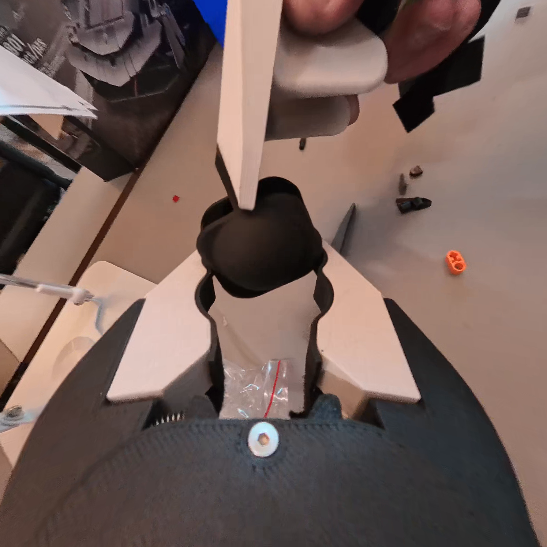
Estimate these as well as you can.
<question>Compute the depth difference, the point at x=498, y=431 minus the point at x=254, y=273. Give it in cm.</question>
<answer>4.5cm.</answer>
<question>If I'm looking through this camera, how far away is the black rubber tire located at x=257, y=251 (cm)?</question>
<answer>9.4cm.</answer>
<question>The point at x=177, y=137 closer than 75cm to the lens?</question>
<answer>Yes.</answer>
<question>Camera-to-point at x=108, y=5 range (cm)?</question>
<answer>27.3cm.</answer>
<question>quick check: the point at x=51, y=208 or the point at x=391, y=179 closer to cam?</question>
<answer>The point at x=391, y=179.</answer>
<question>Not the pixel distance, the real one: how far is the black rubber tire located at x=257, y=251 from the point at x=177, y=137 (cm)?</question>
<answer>35.0cm.</answer>
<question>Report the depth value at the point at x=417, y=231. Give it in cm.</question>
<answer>19.2cm.</answer>
